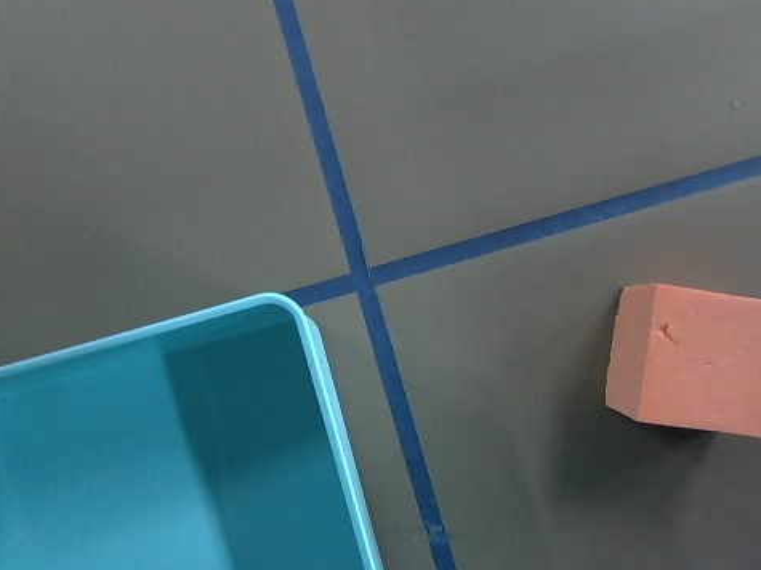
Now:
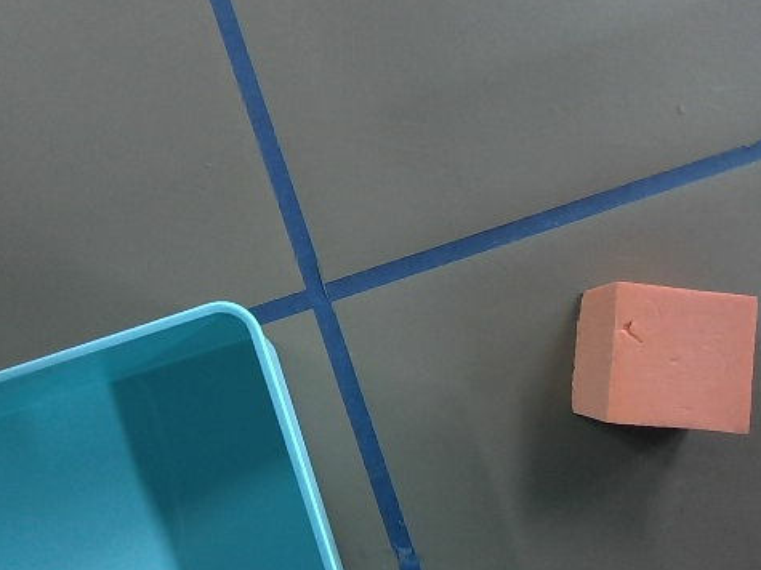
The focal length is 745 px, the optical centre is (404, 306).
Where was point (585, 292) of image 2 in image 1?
[625, 288]
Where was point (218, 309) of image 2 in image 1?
[267, 300]
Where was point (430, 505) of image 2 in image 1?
[461, 486]
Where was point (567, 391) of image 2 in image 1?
[601, 384]
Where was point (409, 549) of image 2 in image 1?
[439, 527]
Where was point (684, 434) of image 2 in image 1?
[715, 434]
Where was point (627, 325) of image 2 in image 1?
[663, 327]
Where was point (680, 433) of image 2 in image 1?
[710, 433]
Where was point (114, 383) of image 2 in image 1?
[167, 356]
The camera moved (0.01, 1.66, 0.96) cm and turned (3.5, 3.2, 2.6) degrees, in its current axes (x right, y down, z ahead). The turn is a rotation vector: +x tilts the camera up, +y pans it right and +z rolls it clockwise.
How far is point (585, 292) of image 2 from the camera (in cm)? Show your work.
Same point in image 1: (625, 288)
Lens distortion: small
With the camera's turn undone = (625, 288) rotated by (-3.5, -3.2, -2.6) degrees = (580, 325)
Shift in y = 325 - 292 = 33 px
Pixels from centre = 325 - 306 = 19 px
Depth = (focal length · move down - pixels from centre · move ahead) / shift = (745 · 1.66 - 19 · 0.96) / 33 = (1236.7 - 18.24) / 33 = 1218.46 / 33 = 36.9 cm
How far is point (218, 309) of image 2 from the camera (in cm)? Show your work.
Same point in image 1: (267, 300)
Lens distortion: small
With the camera's turn undone = (267, 300) rotated by (-3.5, -3.2, -2.6) degrees = (224, 353)
Shift in y = 353 - 309 = 44 px
Pixels from centre = 353 - 306 = 47 px
Depth = (focal length · move down - pixels from centre · move ahead) / shift = (745 · 1.66 - 47 · 0.96) / 44 = (1236.7 - 45.12) / 44 = 1191.58 / 44 = 27.1 cm
